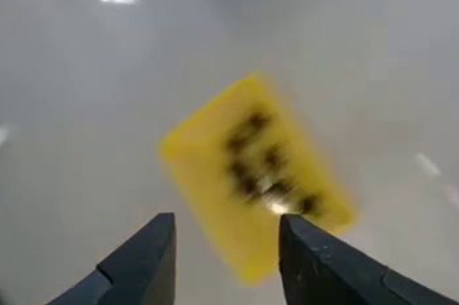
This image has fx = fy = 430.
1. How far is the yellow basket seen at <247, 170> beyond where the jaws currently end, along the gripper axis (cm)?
Looks like 29.5 cm.
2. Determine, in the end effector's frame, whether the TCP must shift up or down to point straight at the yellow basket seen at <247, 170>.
It's down in the gripper's frame.
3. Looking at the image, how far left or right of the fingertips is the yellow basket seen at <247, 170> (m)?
Maybe 0.038 m to the right.
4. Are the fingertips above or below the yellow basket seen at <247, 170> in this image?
The fingertips appear below the yellow basket seen at <247, 170> in the image.
